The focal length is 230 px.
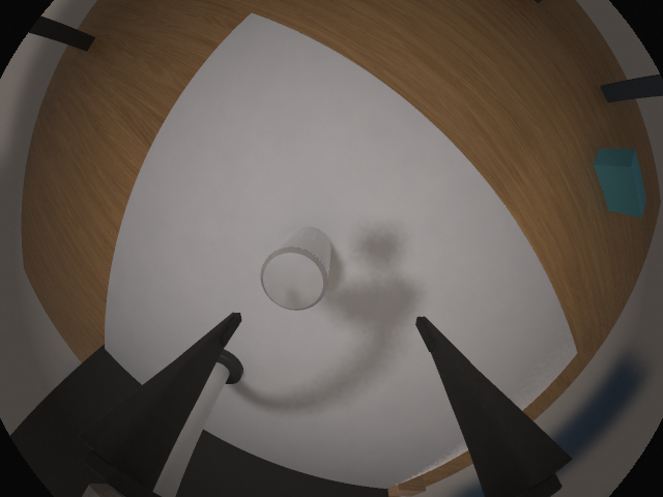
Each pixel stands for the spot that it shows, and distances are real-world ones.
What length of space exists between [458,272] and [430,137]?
0.21 m

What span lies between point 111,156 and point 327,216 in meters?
2.03

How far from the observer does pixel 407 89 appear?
103.1cm

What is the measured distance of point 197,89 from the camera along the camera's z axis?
0.879 ft

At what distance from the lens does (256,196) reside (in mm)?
314

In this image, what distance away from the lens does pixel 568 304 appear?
4.483ft

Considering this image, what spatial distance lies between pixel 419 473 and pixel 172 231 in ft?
3.74

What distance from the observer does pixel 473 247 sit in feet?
1.06

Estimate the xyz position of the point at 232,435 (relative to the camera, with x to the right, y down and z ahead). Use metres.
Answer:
(-0.296, 0.559, 0.489)

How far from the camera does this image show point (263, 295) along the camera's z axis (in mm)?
354

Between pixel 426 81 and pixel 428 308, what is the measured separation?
51.23 inches

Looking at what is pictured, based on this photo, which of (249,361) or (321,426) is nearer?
(249,361)

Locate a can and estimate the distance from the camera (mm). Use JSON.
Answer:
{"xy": [297, 269], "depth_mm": 211}

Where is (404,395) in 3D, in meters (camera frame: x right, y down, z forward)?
(0.156, 0.314, 0.411)

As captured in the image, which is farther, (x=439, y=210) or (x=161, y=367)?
(x=161, y=367)

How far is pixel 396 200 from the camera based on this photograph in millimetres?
311

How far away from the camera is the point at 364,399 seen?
0.41m

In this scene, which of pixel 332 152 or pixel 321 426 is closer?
pixel 332 152
